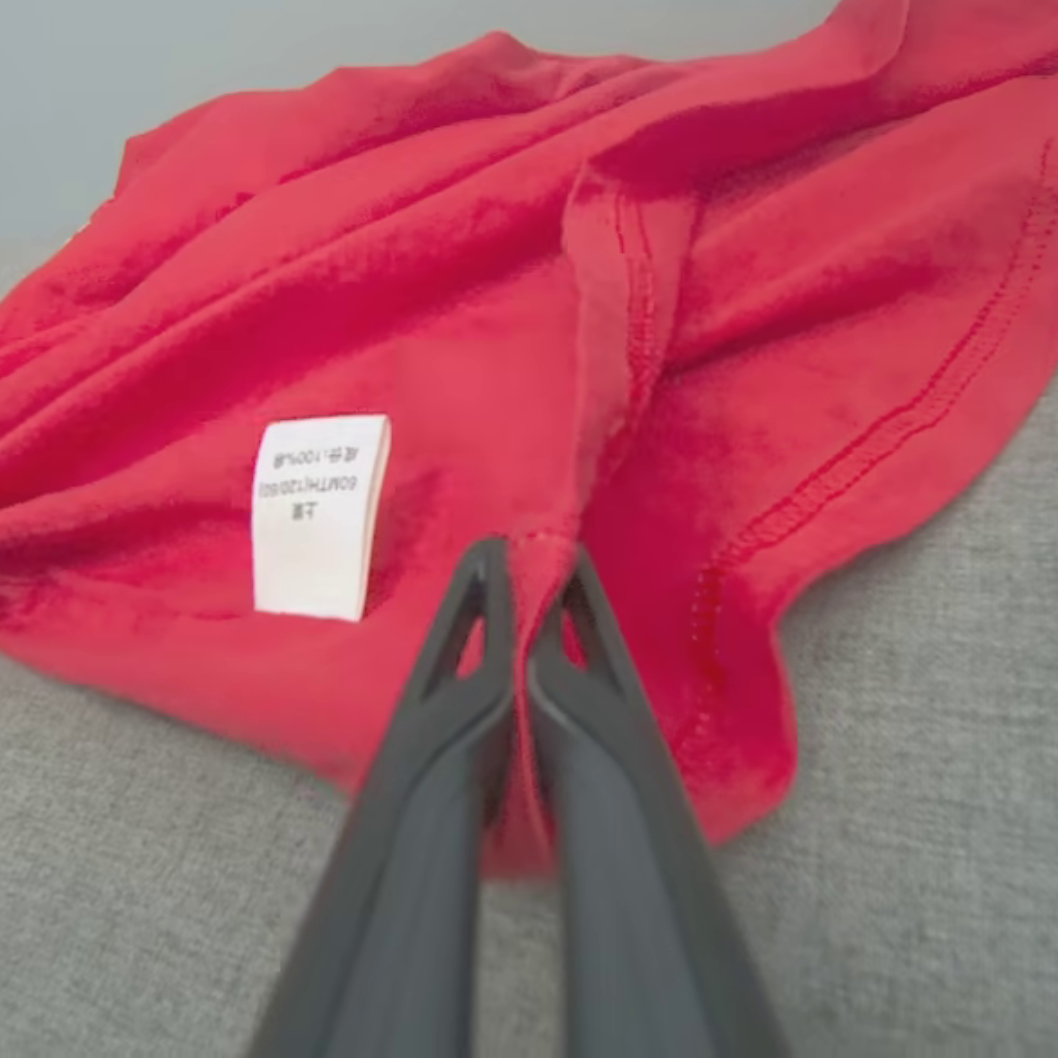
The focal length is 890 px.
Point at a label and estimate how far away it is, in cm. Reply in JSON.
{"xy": [322, 458], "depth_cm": 16.2}
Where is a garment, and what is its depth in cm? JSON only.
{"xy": [681, 282], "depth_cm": 18.5}
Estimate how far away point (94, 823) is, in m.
0.161
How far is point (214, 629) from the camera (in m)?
0.167
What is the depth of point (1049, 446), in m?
0.136
